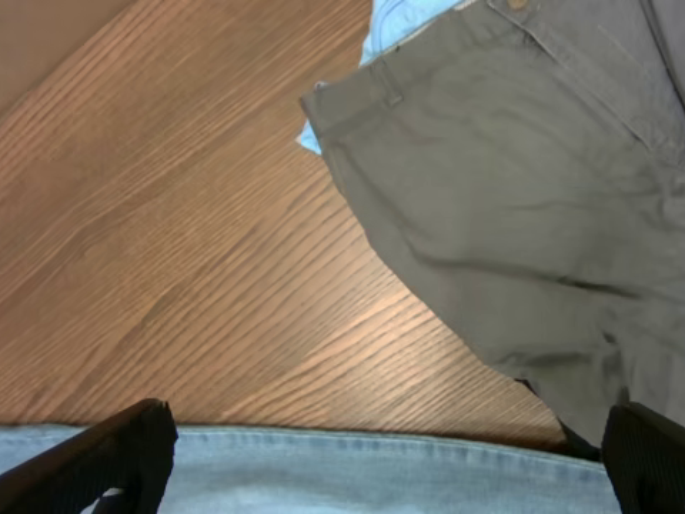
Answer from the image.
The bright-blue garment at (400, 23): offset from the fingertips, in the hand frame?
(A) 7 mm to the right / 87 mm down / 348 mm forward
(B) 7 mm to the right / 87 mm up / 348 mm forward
B

